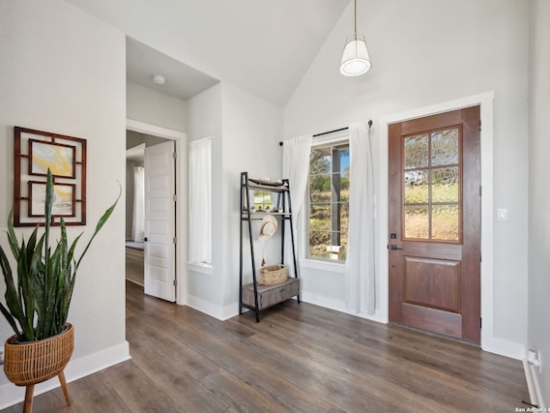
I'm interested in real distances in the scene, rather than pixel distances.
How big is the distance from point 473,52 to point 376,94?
90cm

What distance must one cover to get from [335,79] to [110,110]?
8.11 ft

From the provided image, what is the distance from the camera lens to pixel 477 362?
201cm

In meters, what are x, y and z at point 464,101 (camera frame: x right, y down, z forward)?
(1.75, -0.97, 2.29)

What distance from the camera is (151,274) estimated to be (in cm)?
391

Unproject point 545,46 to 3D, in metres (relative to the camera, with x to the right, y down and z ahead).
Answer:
(1.59, -0.93, 1.43)

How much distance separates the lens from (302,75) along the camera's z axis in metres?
3.52

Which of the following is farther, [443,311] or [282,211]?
[282,211]

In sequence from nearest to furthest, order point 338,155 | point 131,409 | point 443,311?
point 131,409
point 443,311
point 338,155

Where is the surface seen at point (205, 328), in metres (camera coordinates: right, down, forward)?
(-0.73, 1.30, 2.82)

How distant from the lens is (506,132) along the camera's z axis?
6.91 feet

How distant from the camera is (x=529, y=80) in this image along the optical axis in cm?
197

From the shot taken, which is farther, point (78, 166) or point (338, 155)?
point (338, 155)

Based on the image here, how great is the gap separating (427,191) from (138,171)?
5353 millimetres

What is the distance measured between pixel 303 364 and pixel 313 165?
2.38 meters

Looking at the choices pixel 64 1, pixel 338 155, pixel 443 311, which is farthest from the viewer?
pixel 338 155

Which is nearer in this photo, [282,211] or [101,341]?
[101,341]

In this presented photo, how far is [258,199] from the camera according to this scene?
347cm

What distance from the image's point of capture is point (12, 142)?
5.91 feet

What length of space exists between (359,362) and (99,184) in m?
2.55

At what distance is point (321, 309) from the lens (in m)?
3.21

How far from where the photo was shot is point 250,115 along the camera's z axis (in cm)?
338

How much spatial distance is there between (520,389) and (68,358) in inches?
117
